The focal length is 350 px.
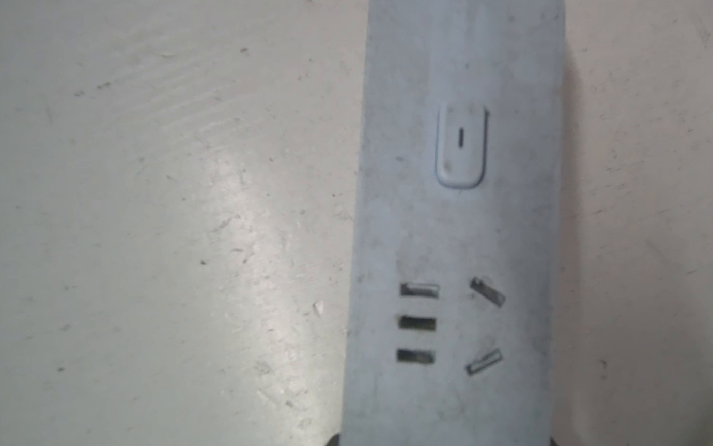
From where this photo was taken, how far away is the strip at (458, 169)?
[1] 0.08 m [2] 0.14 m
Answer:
[1] 0.08 m
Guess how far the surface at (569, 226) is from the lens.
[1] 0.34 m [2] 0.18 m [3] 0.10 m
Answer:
[3] 0.10 m
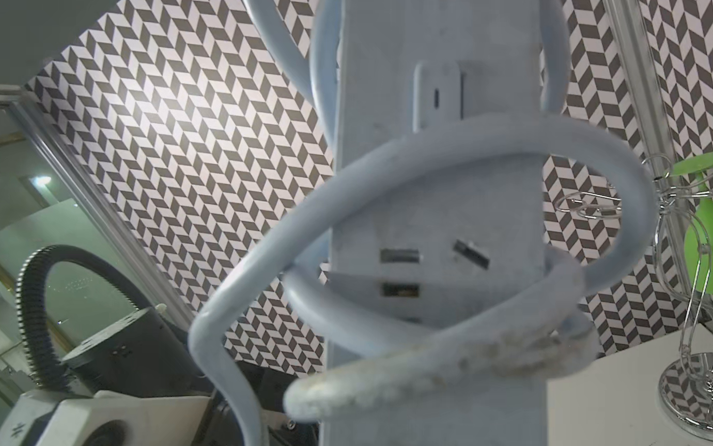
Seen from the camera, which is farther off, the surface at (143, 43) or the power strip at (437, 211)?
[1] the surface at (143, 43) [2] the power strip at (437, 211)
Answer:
[1] the surface at (143, 43)
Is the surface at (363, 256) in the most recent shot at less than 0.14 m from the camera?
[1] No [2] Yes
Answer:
[2] Yes
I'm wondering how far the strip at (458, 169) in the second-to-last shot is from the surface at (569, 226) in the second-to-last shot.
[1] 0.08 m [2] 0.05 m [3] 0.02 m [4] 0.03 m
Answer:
[2] 0.05 m
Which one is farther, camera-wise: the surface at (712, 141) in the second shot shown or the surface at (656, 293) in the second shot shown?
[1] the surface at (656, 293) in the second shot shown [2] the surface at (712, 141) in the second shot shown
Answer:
[1] the surface at (656, 293) in the second shot shown
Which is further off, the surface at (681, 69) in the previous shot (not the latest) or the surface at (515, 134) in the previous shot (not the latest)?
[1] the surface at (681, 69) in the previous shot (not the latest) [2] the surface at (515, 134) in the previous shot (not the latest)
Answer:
[1] the surface at (681, 69) in the previous shot (not the latest)
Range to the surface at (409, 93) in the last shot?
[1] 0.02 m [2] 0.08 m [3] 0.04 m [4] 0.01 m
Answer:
[2] 0.08 m
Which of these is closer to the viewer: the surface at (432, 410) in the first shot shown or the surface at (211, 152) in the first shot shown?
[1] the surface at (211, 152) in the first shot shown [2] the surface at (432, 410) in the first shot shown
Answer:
[2] the surface at (432, 410) in the first shot shown
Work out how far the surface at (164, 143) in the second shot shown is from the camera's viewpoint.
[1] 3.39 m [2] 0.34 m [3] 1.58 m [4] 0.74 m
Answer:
[4] 0.74 m
